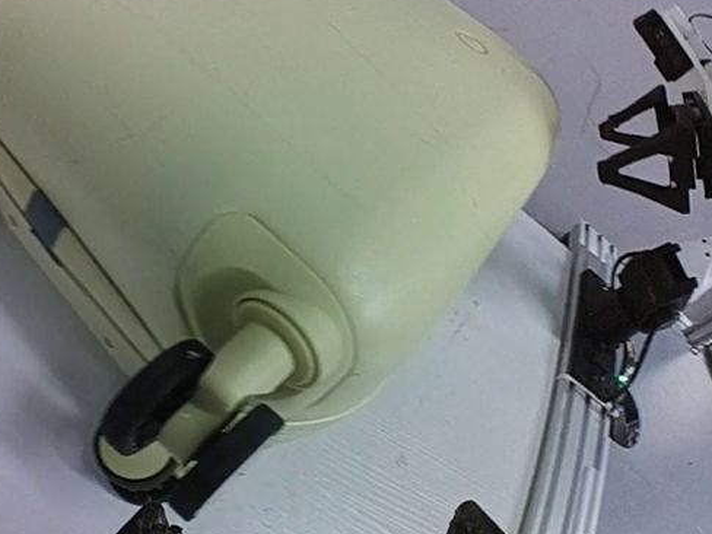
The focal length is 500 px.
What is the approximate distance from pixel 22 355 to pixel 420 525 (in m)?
0.338

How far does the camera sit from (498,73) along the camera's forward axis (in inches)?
12.90

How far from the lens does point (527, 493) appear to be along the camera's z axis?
0.434 metres

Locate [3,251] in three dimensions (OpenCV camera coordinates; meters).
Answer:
(-0.283, -0.013, 0.332)

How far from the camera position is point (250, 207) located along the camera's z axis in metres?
0.181

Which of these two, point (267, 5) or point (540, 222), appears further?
point (540, 222)

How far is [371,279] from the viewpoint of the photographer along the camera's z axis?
184 mm

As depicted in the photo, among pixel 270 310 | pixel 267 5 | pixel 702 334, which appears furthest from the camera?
pixel 702 334

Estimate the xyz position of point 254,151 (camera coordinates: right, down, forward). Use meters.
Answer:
(-0.039, -0.045, 0.189)

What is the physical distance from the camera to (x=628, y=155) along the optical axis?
335mm

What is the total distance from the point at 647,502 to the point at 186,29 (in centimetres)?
64.5

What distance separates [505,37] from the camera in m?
0.597

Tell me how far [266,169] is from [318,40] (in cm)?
10.3

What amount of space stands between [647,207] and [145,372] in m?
0.724

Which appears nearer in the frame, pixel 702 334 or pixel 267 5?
pixel 267 5

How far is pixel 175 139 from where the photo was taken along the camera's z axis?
0.188 m

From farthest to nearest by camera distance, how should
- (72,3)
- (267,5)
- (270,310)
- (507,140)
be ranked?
(507,140), (267,5), (72,3), (270,310)

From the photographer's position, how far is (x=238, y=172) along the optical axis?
18.5 cm

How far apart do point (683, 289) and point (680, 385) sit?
11.12 inches

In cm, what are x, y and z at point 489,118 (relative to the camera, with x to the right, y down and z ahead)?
(7.9, -8.7, 28.0)

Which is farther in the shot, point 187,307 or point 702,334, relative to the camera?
point 702,334

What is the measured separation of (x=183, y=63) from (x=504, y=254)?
0.499 m

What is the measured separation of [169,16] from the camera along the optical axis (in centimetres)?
21.0
